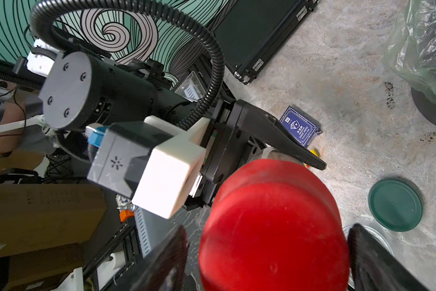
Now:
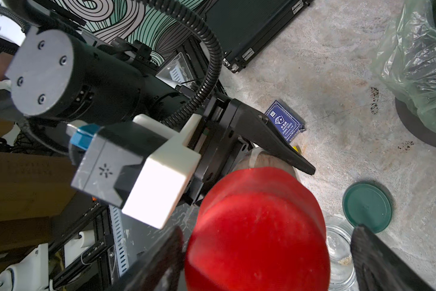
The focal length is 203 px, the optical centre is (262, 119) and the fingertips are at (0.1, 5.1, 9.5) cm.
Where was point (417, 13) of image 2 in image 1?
[425, 2]
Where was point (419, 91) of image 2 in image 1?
out of view
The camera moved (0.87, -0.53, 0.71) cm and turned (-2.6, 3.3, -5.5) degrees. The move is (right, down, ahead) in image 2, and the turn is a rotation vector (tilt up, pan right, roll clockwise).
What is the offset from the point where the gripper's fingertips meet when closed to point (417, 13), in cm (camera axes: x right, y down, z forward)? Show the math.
Same point in image 1: (425, 2)
Lens distortion: small
With the camera's turn undone = (425, 2) rotated by (2.6, -3.3, 5.5) degrees = (421, 11)
Disparity in x = 421 - 417 = 4 px, too small to triangulate
Depth by eye ~ 19.2 cm
Right of the camera ~ 14.6 cm
Down from the camera ~ -9.4 cm
From the fingertips = (right, down, depth) - fingertips = (14.6, -9.4, 19.2) - (0.1, 5.1, 9.5) = (14.5, -14.5, 9.7) cm
Would closing now pinch that exact spot? no
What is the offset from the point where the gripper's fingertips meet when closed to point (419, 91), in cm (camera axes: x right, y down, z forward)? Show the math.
Same point in image 1: out of view, so can't triangulate
Depth by eye ~ 20.4 cm
Right of the camera ~ 15.7 cm
Down from the camera ~ -2.6 cm
From the fingertips = (right, down, depth) - fingertips = (15.7, -2.6, 20.4) - (0.1, 5.1, 9.5) = (15.6, -7.7, 10.9) cm
Would closing now pinch that exact spot? no
